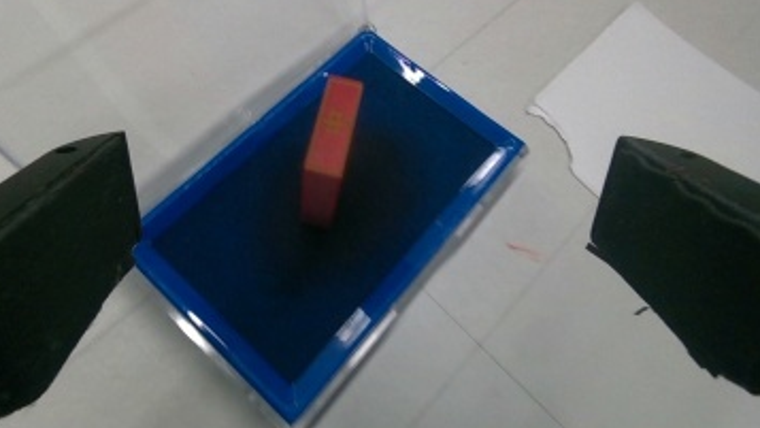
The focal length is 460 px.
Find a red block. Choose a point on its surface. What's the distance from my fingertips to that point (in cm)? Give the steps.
Where the fingertips would meet: pixel (354, 171), depth ≈ 10.8 cm
Red block: pixel (339, 111), depth ≈ 13.3 cm
Ahead = object depth - fingertip depth = 13.3 - 10.8 = 2.5 cm
Right of the fingertips ≈ -0.3 cm
Down from the fingertips ≈ -1.8 cm
Total distance = sqrt(ahead^2 + right^2 + down^2) = sqrt(2.5^2 + (-0.3)^2 + (-1.8)^2) = 3.1 cm
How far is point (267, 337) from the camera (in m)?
0.146
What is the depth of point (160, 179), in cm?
18.0
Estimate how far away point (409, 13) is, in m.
0.225
